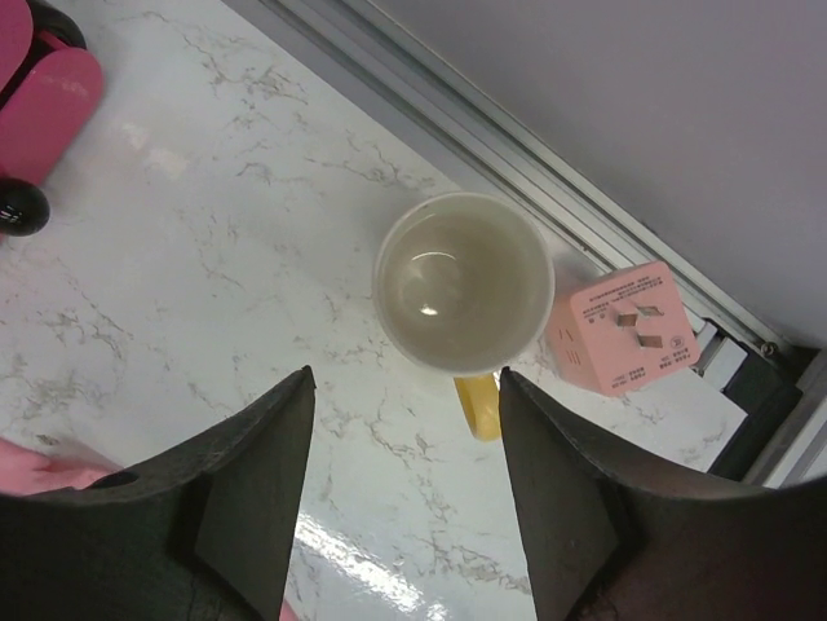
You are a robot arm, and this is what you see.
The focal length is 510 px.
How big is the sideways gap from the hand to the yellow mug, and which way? 35 mm right
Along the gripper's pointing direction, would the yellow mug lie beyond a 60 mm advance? yes
